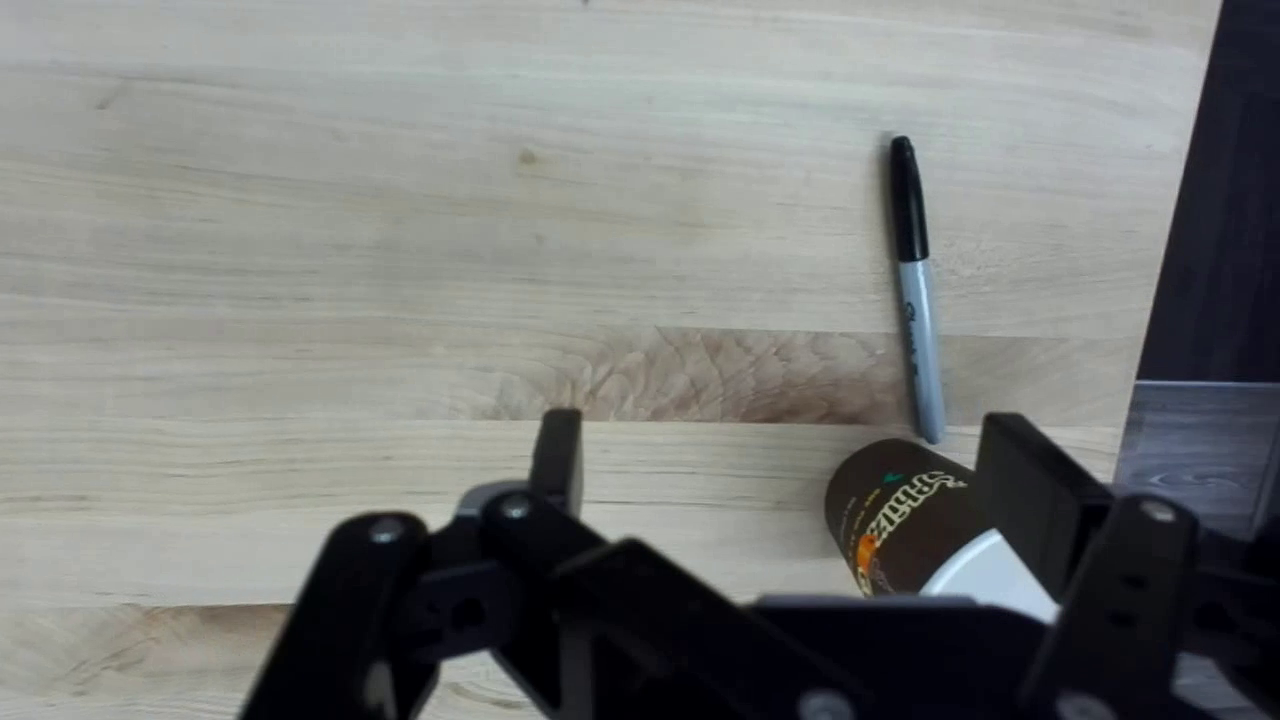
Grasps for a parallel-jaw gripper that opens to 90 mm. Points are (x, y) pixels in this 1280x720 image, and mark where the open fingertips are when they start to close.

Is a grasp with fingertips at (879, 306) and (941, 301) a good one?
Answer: Yes

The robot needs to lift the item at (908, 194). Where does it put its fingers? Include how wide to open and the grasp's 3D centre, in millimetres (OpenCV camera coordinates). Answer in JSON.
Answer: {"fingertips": [[875, 304], [947, 287]], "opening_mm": 33, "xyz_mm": [116, -29, 320]}

